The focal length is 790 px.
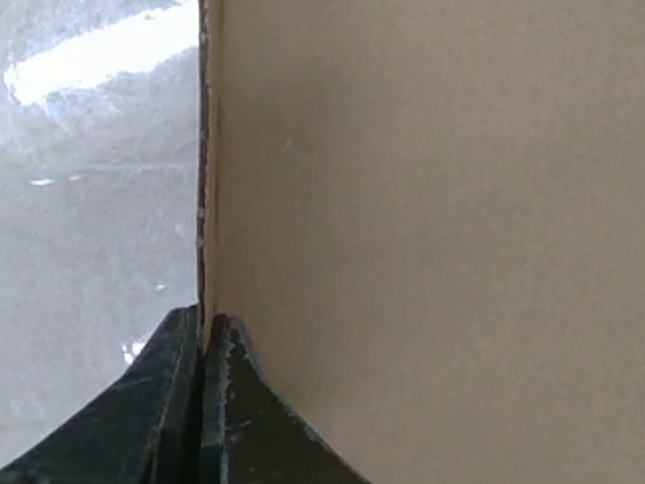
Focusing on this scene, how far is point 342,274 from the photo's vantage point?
0.20 meters

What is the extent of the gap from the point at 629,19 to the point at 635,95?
1.7cm

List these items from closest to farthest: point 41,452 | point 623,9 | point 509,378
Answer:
point 41,452 < point 623,9 < point 509,378

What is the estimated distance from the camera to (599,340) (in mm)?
197

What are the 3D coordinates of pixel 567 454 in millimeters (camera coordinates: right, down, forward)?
(61, 53, 205)

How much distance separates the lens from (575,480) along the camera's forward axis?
0.677 ft

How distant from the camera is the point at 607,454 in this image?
0.671ft

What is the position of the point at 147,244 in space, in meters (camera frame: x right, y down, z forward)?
(-0.046, 0.000, 0.201)

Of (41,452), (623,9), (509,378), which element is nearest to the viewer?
(41,452)

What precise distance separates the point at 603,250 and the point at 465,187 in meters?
0.04

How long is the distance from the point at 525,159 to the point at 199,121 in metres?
0.08

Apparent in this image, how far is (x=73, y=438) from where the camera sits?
85mm

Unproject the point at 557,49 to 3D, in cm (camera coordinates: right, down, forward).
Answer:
(5.3, -4.4, 18.2)

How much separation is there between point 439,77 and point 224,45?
2.01 inches

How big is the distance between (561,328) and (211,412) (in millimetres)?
124

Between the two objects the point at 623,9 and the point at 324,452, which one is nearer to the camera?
the point at 324,452

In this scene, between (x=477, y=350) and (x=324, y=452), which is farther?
(x=477, y=350)

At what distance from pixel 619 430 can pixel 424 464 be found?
49 mm

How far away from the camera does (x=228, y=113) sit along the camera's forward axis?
186mm

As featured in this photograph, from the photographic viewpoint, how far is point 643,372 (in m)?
0.20

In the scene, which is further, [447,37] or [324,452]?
[447,37]

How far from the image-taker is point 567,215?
0.625ft

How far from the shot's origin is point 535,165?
7.40 inches
